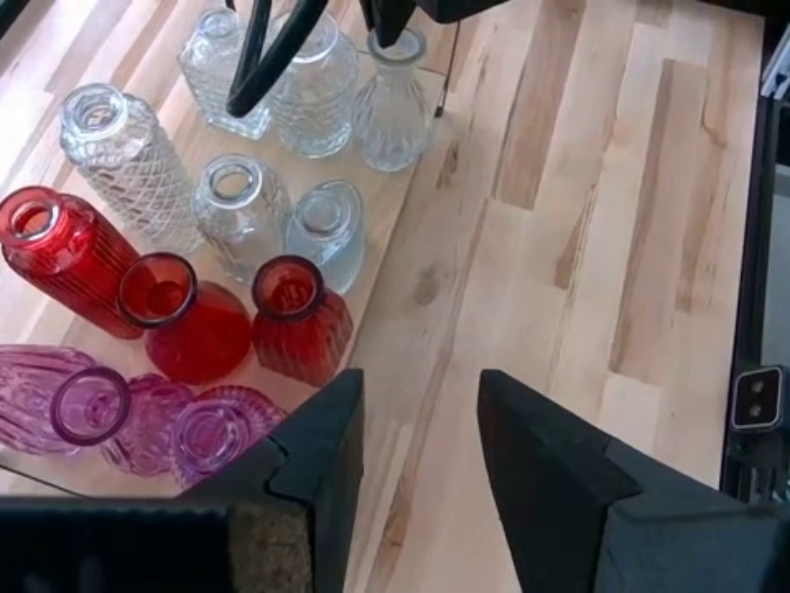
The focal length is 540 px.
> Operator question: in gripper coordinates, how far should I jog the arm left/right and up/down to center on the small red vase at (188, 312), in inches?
Go 4.4 in to the left and 1.8 in down.
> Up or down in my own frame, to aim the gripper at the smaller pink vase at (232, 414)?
Go down.
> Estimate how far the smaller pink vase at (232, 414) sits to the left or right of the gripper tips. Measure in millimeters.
That's 80 mm to the left.
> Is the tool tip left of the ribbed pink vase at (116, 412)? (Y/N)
N
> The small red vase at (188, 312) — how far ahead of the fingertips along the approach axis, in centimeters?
Looks like 16.6 cm.
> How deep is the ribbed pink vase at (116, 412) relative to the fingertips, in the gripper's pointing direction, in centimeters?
That'd be 11.9 cm.
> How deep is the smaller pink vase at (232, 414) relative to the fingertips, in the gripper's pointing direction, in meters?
Estimated 0.120 m.
